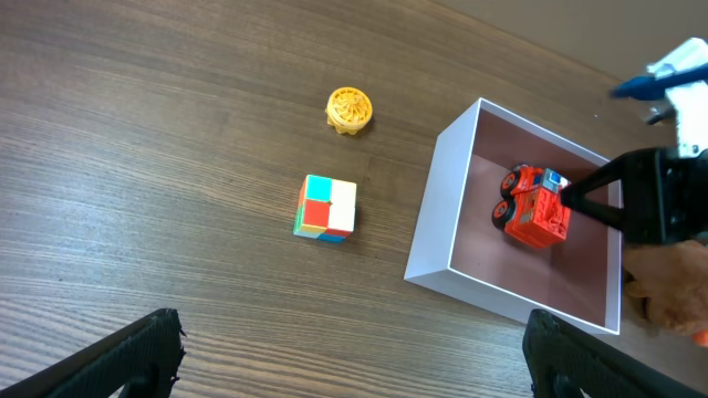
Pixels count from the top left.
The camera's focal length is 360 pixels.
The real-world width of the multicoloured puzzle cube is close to 2.1 in.
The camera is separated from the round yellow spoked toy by 16.0 in.
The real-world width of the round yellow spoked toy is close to 2.0 in.
